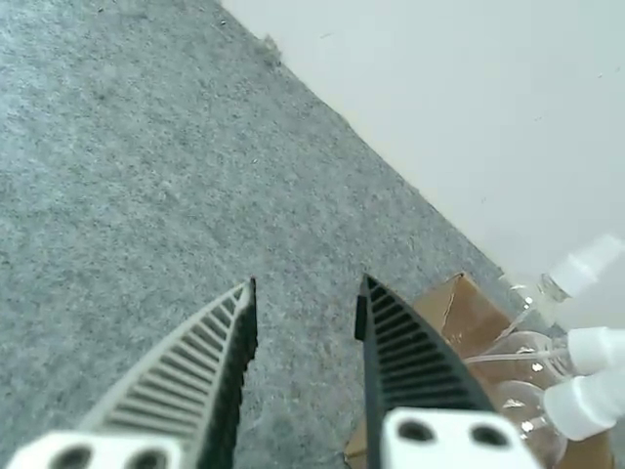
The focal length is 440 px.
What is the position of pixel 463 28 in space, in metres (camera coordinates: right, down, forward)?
(0.143, -0.198, 0.417)

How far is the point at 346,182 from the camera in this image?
14.18 inches

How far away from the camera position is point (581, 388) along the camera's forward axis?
7.97 inches

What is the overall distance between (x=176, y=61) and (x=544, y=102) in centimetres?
33.1

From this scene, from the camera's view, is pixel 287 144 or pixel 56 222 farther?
pixel 287 144

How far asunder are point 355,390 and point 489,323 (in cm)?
14.0

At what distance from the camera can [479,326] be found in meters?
0.342

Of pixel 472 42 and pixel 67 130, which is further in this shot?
pixel 472 42

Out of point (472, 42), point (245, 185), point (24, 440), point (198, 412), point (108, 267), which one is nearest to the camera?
point (198, 412)

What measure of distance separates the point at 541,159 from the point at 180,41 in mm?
354

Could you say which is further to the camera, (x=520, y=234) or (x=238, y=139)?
(x=520, y=234)

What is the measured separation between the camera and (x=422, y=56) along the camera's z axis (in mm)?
445

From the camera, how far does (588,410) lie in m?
0.197

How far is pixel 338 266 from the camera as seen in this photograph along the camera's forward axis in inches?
12.01

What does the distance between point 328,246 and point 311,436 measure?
12.7cm

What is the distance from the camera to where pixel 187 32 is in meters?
0.355

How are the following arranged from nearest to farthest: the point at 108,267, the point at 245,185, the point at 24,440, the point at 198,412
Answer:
the point at 198,412 → the point at 24,440 → the point at 108,267 → the point at 245,185

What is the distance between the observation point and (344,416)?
0.808 feet

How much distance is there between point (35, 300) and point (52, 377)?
3.6 centimetres

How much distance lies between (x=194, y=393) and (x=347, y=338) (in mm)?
195

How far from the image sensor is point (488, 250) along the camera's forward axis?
1.671 feet

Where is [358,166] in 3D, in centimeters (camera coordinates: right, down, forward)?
(4.1, -6.3, 38.0)

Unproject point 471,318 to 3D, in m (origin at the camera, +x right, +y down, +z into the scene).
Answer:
(0.124, 0.061, 0.342)
